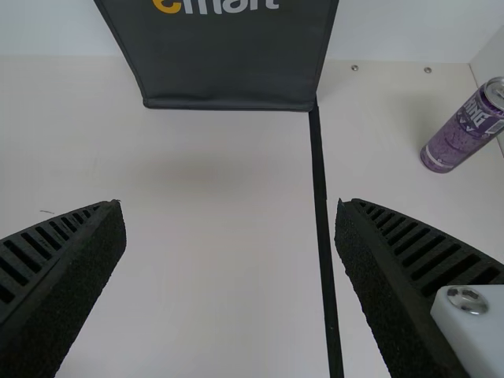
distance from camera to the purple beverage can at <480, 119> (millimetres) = 385
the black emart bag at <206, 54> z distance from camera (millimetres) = 441
